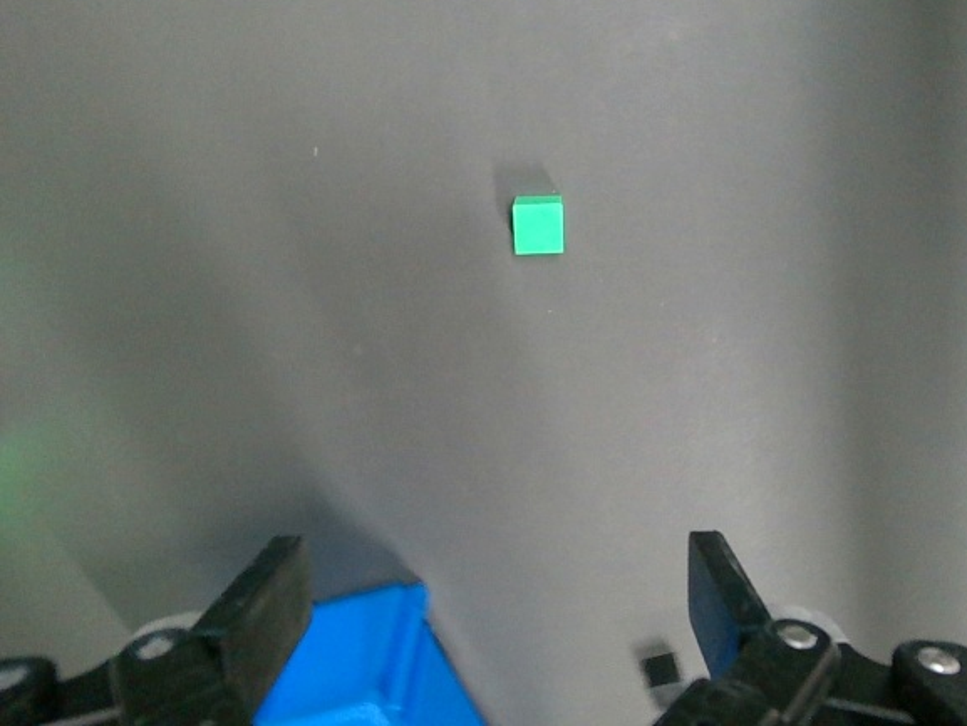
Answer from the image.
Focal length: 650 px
the green cube at (x=538, y=213) aperture needed	36 mm
the blue bin at (x=371, y=666) distance from viewpoint	539 mm
